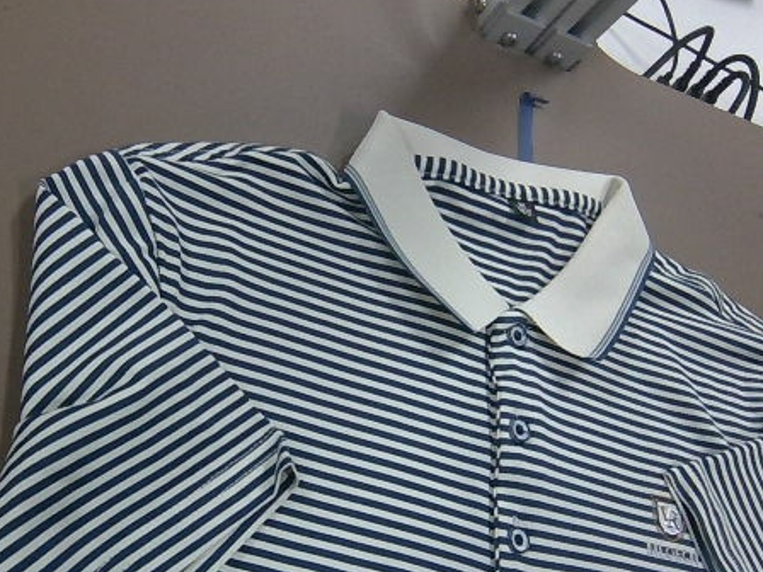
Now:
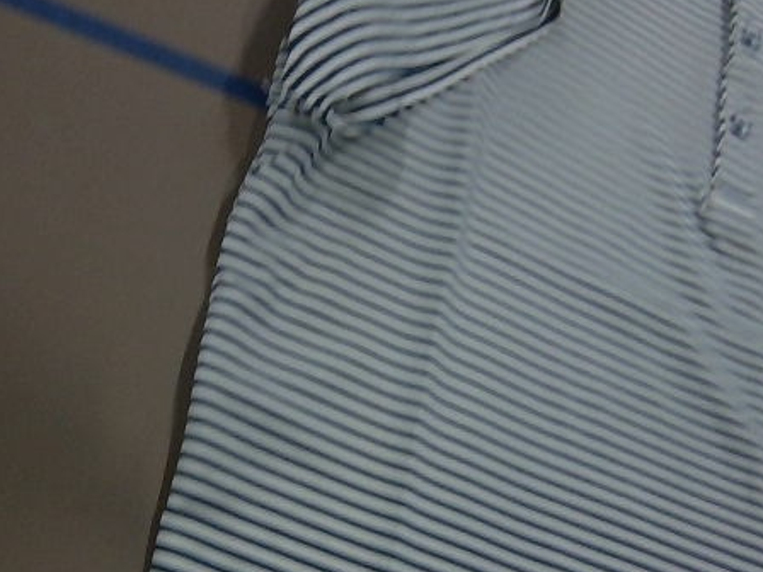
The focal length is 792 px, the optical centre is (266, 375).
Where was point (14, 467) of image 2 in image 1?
out of view
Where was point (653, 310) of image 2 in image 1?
out of view
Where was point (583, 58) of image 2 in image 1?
[330, 523]
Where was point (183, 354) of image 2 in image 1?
out of view
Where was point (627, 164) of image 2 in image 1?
out of view
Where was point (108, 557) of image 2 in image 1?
out of view
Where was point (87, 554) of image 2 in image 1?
out of view
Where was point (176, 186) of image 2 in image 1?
out of view
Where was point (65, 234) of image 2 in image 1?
out of view
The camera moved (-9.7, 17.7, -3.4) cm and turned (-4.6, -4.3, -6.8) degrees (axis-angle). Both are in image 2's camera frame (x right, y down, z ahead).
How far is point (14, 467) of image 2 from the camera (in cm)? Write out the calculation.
In image 1: out of view, so can't triangulate
Estimated depth ≈ 24.0 cm
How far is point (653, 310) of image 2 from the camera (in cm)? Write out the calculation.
In image 1: out of view, so can't triangulate
Estimated depth ≈ 33.9 cm
